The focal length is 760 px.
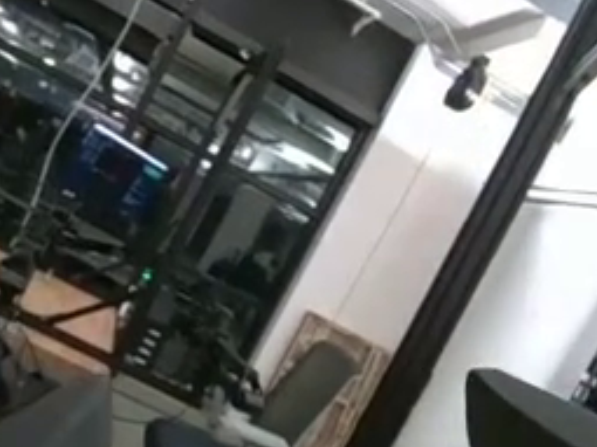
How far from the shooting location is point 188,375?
2.251 m

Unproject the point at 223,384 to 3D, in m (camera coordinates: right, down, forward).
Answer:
(-0.216, 0.460, 2.122)

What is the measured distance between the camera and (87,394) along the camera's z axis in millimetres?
92

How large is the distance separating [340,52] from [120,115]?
1.537 metres

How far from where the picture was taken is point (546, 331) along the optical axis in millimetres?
4587

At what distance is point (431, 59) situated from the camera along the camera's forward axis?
5.225 metres

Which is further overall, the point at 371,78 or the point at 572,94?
the point at 371,78

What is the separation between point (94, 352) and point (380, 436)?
151.4 centimetres

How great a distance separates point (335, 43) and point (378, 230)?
128.9cm

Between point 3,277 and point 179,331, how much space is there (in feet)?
1.943

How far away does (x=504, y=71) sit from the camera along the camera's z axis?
4987mm

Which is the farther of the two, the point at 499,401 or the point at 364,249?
the point at 364,249

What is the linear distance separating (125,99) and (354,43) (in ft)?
5.201

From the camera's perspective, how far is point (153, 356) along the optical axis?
2430mm

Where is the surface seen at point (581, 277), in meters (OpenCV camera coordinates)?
(1.662, 0.328, 4.644)

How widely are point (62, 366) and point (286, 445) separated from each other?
0.845 metres

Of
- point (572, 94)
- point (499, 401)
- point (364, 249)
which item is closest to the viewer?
point (499, 401)

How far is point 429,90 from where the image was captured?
17.115 feet

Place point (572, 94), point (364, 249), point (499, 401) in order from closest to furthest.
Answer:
point (499, 401)
point (572, 94)
point (364, 249)

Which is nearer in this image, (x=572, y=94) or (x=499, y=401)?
(x=499, y=401)

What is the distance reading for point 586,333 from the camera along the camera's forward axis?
463.8 centimetres

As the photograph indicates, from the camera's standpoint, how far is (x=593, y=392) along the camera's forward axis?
5014 mm

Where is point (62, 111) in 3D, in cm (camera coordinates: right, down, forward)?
(-149.9, -70.7, 472.9)
